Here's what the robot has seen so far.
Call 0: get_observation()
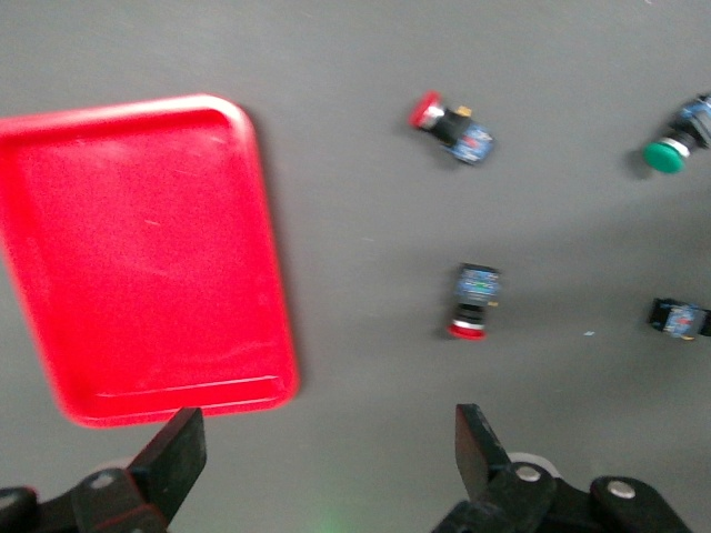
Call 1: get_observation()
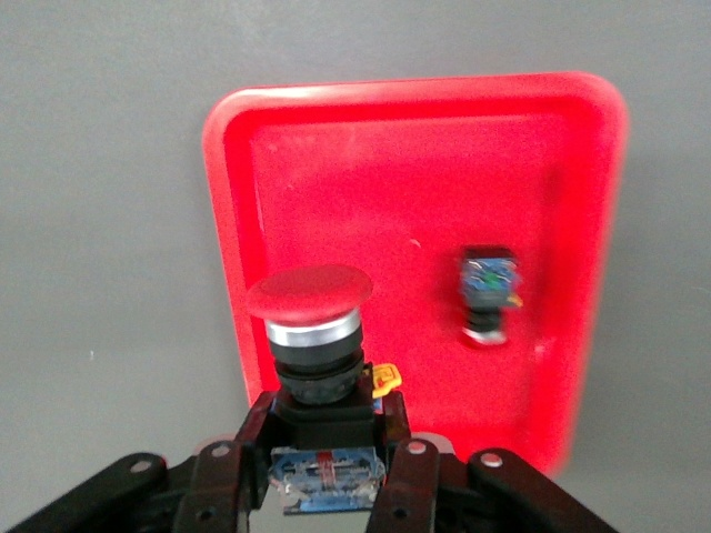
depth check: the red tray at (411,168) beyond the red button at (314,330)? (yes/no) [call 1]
yes
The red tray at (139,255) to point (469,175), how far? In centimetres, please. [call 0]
35.7
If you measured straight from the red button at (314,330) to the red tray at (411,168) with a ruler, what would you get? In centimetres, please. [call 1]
19.8
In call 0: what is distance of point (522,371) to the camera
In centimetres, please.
50.4
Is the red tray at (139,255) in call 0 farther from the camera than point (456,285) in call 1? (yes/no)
yes
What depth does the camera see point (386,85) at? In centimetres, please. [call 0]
41.8
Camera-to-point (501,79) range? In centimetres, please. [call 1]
26.1
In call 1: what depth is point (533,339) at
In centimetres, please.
34.3
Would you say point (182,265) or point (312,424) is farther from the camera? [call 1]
point (182,265)
